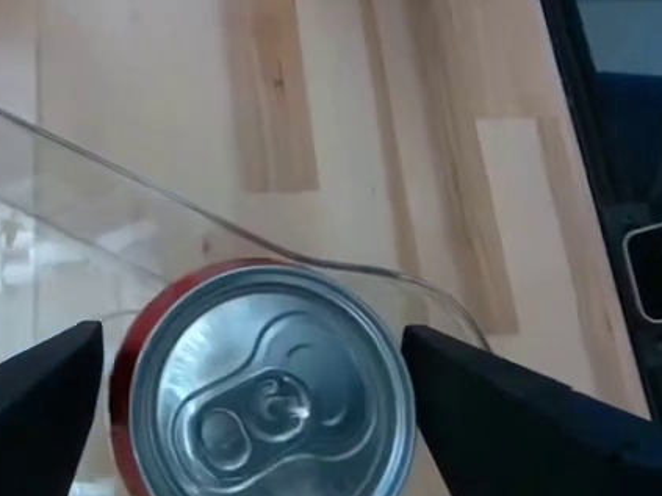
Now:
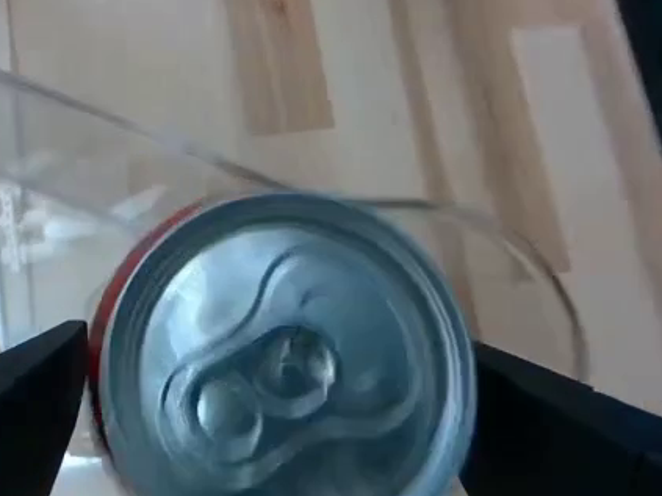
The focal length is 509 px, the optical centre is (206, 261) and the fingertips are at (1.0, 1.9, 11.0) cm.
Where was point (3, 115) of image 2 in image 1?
[24, 156]
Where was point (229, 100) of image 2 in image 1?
[227, 160]
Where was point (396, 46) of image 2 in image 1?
[378, 125]
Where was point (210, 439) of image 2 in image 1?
[209, 453]
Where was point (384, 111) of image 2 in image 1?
[363, 182]
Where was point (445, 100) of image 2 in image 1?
[417, 178]
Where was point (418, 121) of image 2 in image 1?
[393, 194]
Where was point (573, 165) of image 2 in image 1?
[527, 247]
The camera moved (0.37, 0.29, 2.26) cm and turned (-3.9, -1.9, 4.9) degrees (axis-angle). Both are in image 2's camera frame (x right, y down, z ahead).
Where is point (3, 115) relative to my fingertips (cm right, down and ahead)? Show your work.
In image 1: (24, 156)
Lens distortion: small
With the camera's turn undone = (24, 156) rotated by (3.9, 1.9, -4.9) degrees = (30, 136)
Shift in x = 30 - 3 = 27 px
Pixels from centre = 30 - 206 = -176 px
Depth = (focal length × move right - pixels from centre × move ahead) / shift = (509 × 0.37 - (-176) × 2.26) / 27 = (188.33 - (-397.76)) / 27 = 586.09 / 27 = 21.7 cm
Right of the camera = (x - centre x) × depth / focal length = (3 - 206) × 21.7 / 509 = -8.7 cm
Down from the camera = (y - centre y) × depth / focal length = (115 - 261) × 21.7 / 509 = -6.2 cm
Offset = (right, down, depth) - fingertips = (-8.7, -6.2, 21.7) - (1.0, 1.9, 11.0) = (-9.7, -8.1, 10.7) cm
Between the fingers? no
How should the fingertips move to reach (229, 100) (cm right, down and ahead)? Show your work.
In image 1: (227, 160)
Lens distortion: small
With the camera's turn undone = (227, 160) rotated by (3.9, 1.9, -4.9) degrees = (234, 121)
Shift in y = 121 - 100 = 21 px
Pixels from centre = 121 - 261 = -140 px
Depth = (focal length × move down - pixels from centre × move ahead) / shift = (509 × 0.29 - (-140) × 2.26) / 21 = (147.61 - (-316.4)) / 21 = 464.01 / 21 = 22.1 cm
Right of the camera = (x - centre x) × depth / focal length = (229 - 206) × 22.1 / 509 = 1.0 cm
Down from the camera = (y - centre y) × depth / focal length = (100 - 261) × 22.1 / 509 = -7.0 cm
Offset = (right, down, depth) - fingertips = (1.0, -7.0, 22.1) - (1.0, 1.9, 11.0) = (0.0, -8.9, 11.1) cm
Between the fingers? no
